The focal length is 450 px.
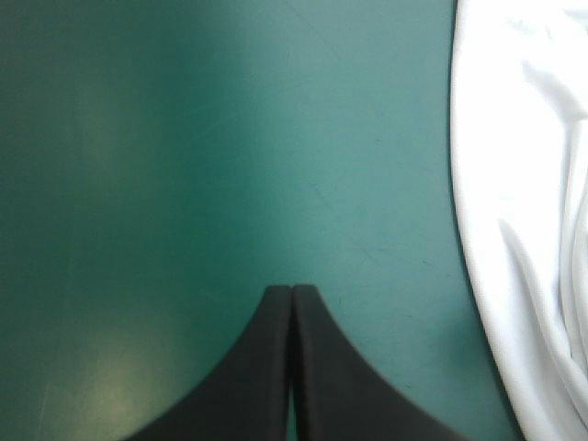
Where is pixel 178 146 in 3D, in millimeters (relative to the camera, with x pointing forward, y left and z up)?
(379, 93, 43)

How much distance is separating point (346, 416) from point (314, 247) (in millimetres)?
287

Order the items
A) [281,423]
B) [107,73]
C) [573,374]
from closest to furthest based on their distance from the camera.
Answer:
[281,423], [573,374], [107,73]

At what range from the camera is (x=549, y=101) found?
1.237 feet

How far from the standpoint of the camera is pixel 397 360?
0.325 meters

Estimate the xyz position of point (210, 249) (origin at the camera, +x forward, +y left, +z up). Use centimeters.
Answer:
(35.3, 6.2, -4.0)

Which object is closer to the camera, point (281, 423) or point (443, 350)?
point (281, 423)

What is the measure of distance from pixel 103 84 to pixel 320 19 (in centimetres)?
19.9

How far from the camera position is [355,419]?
2.48 inches

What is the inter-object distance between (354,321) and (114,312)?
178 millimetres

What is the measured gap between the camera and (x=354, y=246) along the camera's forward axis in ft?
1.146

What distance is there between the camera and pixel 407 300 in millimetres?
336

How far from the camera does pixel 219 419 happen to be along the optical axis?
0.206 feet

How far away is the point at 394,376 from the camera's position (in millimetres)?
322

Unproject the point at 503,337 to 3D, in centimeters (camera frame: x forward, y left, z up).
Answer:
(32.7, -15.1, -10.0)

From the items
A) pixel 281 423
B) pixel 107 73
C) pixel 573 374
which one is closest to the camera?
pixel 281 423

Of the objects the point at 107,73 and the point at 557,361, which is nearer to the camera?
the point at 557,361

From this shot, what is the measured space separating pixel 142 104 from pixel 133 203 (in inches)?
3.49

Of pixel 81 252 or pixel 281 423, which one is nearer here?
pixel 281 423

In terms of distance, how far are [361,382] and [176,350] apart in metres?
0.287

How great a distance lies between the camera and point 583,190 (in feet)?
1.162

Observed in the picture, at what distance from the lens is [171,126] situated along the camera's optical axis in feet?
1.261

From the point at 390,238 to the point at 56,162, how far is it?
0.278 metres
